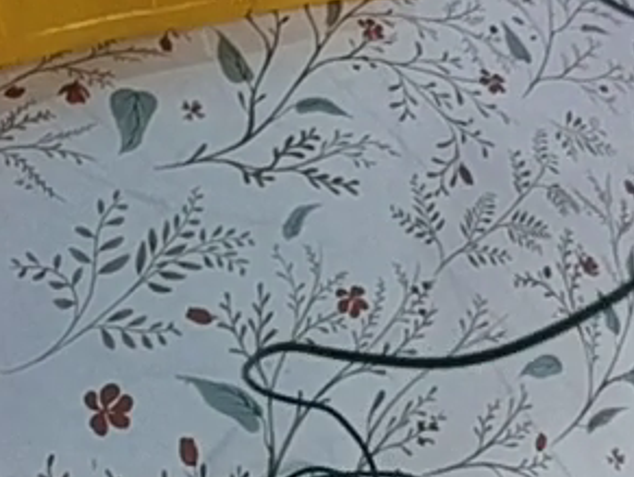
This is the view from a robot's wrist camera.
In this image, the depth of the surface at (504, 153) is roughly 374 millimeters.
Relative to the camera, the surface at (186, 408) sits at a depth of 239 millimeters.
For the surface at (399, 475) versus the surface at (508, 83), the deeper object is the surface at (508, 83).
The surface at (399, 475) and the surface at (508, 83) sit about 242 millimeters from each other.
